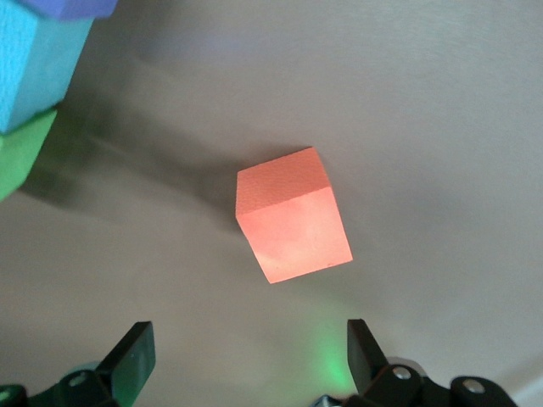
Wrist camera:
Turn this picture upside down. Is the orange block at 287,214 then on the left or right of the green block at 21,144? left
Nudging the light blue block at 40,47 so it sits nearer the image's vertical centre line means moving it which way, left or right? right
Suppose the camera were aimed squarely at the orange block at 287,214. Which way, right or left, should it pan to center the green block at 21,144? left
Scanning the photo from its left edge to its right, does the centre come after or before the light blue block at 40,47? after
